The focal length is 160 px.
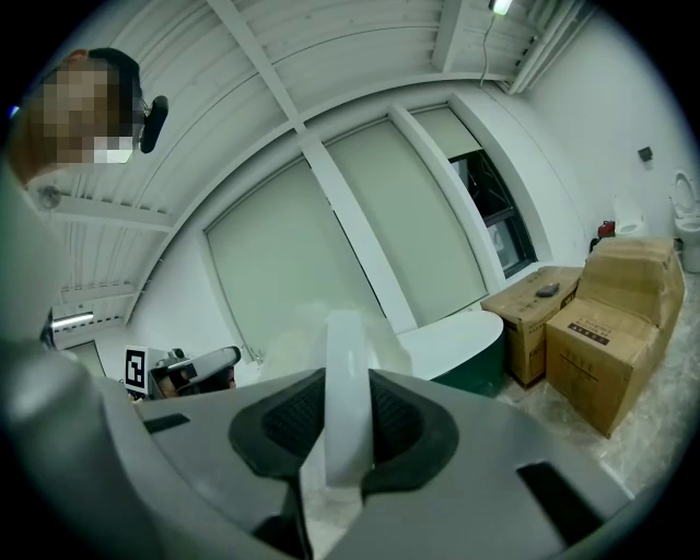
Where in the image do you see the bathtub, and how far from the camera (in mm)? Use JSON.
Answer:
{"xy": [454, 342], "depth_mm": 816}

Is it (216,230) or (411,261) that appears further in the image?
(216,230)

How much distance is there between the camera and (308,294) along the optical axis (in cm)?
145.1

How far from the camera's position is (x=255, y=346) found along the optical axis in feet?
5.135

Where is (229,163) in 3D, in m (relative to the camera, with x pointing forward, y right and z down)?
(1.114, -1.120, -1.091)

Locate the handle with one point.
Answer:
(347, 395)

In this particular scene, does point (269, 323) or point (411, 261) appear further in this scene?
point (269, 323)

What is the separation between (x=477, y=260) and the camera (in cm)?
126.5

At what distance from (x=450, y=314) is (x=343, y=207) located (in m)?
1.302

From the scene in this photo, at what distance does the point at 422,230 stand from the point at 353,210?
2.006 feet

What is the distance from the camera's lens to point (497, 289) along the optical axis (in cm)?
114.2

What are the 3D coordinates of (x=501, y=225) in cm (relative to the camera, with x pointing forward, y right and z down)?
(143.6, 169.2, -64.1)

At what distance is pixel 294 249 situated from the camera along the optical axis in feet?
4.725

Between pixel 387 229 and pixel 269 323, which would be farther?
pixel 269 323

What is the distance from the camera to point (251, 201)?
4.812 feet

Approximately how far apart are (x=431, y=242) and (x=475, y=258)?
1.457 feet

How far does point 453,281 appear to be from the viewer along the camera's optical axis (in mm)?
1326

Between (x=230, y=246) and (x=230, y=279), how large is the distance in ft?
1.162

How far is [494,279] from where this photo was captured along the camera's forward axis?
112.8 cm
